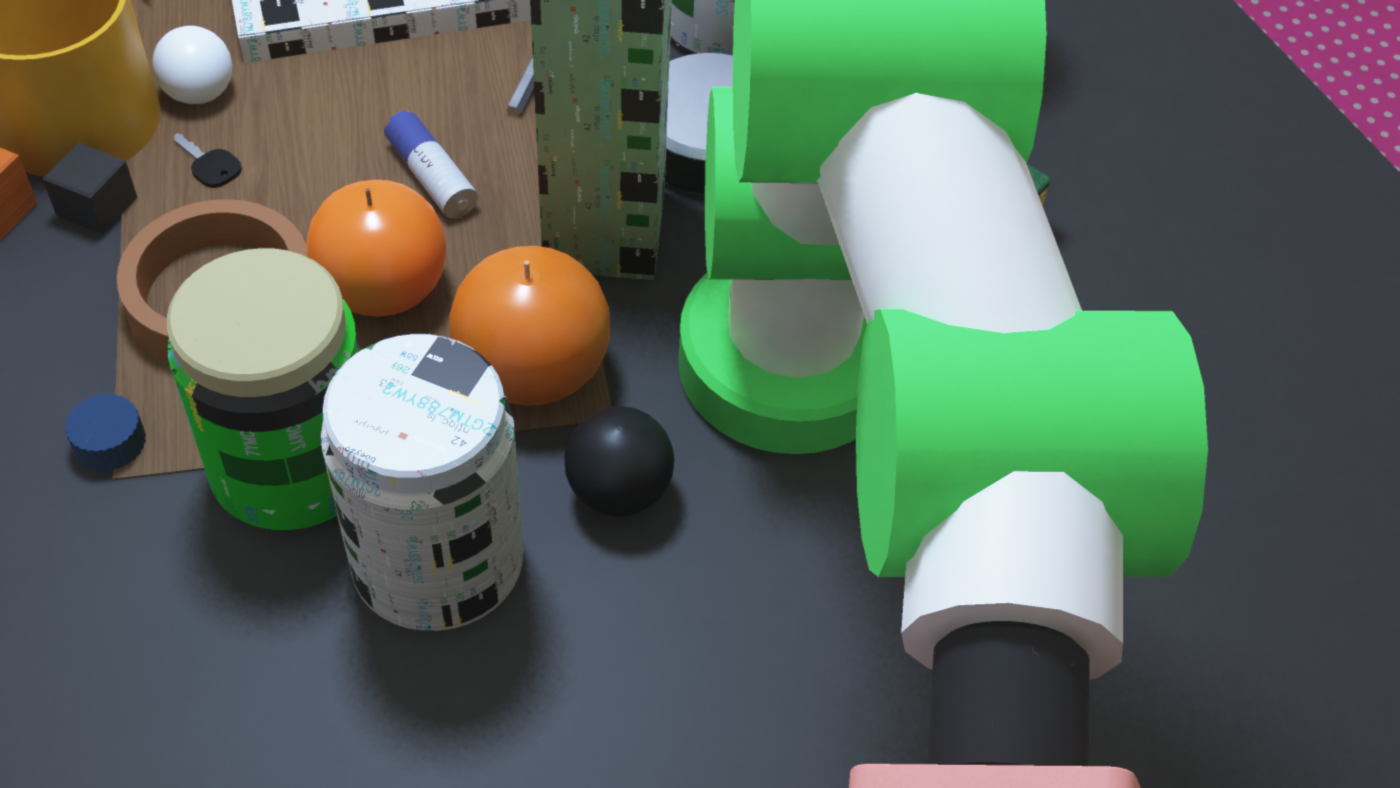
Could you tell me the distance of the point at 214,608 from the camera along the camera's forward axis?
76.6 cm

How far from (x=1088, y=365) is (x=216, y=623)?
1.426ft

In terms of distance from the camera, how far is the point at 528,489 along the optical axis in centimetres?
81.3

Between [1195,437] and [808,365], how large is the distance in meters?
0.325

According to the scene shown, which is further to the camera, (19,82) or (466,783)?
(19,82)

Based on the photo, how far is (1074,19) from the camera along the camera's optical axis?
1.038 metres

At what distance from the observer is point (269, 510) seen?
0.771 meters

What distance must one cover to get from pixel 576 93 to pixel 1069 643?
1.331ft

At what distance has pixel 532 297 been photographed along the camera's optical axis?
0.791 meters

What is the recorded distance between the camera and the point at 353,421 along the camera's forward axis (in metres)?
0.679

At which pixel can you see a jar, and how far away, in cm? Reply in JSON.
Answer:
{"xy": [261, 380], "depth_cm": 70.1}

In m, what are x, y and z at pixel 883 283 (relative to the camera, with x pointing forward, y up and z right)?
(0.534, 0.035, 0.058)

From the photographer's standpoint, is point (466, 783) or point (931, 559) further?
point (466, 783)

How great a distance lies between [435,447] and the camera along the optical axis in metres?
0.674

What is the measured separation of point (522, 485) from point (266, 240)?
0.664ft

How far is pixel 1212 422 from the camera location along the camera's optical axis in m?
0.855

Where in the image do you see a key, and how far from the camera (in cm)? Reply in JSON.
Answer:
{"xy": [211, 164], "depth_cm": 92.7}

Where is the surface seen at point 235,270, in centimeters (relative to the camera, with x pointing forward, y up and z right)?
(73.3, 5.3, -20.1)
